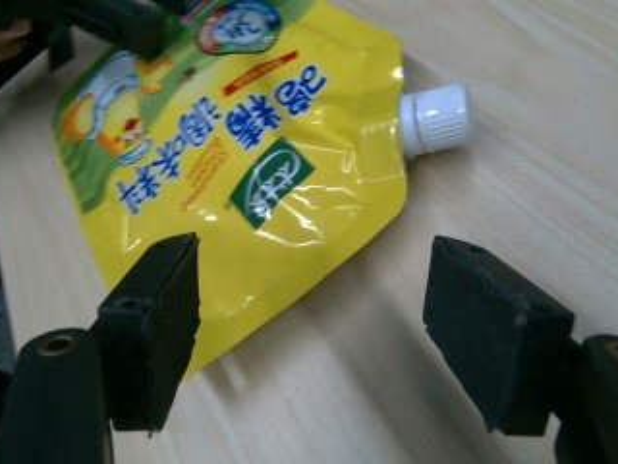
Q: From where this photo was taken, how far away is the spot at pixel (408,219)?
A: Roughly 155 mm
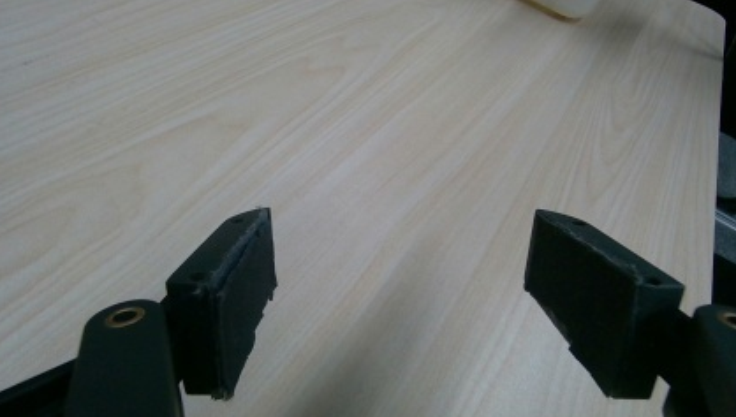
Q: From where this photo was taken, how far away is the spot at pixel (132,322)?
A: Roughly 65 mm
